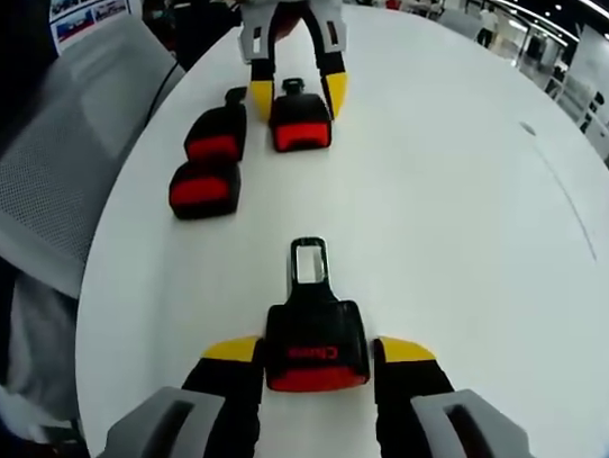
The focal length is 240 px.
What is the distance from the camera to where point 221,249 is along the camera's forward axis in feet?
0.527

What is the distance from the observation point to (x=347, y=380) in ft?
0.308

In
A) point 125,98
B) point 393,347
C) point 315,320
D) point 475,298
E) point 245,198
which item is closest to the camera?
point 393,347

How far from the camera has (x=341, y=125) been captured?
22.8 centimetres

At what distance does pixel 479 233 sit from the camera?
0.158 m

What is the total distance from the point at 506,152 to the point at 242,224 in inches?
12.62

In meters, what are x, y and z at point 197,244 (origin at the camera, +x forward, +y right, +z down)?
(0.163, -0.079, 0.012)

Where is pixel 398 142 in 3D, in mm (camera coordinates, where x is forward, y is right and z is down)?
(213, 93, -86)

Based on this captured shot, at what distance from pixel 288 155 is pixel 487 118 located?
309 millimetres

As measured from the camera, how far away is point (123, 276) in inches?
5.92

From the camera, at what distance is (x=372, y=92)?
26.8 cm

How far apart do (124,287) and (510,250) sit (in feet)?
1.053

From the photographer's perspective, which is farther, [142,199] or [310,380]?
[142,199]

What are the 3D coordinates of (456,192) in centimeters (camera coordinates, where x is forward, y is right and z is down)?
(17.9, 13.5, -3.1)

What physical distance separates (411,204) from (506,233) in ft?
0.325

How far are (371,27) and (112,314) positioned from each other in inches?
34.55

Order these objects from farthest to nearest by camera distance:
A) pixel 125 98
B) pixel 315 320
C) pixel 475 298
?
1. pixel 125 98
2. pixel 475 298
3. pixel 315 320

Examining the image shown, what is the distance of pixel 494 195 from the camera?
177 millimetres

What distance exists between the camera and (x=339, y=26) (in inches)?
6.60

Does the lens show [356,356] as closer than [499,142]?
Yes

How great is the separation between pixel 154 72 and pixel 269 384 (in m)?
0.492

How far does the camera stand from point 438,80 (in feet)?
1.010
